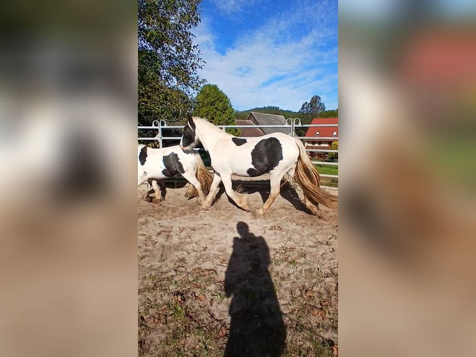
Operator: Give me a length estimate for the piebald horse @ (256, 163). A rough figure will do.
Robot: 2.5 m.
